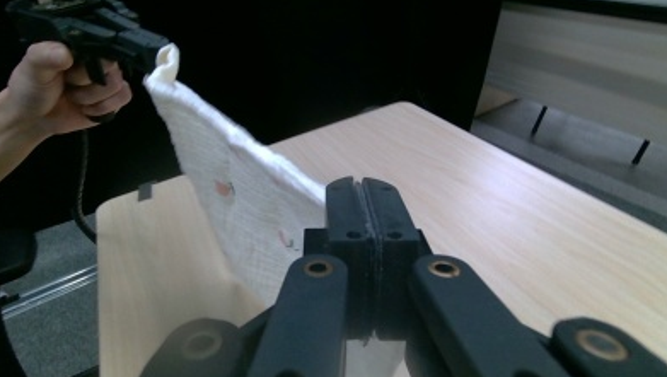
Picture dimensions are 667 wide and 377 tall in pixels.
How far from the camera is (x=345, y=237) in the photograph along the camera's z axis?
8.0cm

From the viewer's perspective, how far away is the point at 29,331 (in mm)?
1149

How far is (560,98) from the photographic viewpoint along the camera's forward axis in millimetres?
1506

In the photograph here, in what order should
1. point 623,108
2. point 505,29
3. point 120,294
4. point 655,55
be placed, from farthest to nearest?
point 505,29
point 623,108
point 655,55
point 120,294

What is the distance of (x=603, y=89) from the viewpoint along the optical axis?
4.490 feet

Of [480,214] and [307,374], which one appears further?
[480,214]

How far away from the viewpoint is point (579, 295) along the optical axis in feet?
1.24

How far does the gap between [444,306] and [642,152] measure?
6.489 feet

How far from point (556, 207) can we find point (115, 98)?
1.717 ft

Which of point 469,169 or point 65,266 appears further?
point 65,266

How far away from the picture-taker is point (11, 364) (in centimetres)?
49.2

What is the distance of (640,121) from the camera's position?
1320mm

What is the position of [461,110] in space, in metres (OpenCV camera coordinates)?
(0.517, -0.318, 1.508)

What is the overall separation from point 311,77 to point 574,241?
0.94 meters

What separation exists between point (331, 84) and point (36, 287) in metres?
1.27

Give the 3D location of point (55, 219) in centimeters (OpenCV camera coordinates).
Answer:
(-103.7, 11.4, 134.8)

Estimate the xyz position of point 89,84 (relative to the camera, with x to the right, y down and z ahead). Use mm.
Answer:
(-215, -92, 318)

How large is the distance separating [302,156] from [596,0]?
1.20 m

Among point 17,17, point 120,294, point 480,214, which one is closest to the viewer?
point 17,17

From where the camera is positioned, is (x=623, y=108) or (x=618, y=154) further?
(x=618, y=154)

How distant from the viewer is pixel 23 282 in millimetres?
1316

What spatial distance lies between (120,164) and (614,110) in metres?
1.72

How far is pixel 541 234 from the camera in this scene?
1.462 feet
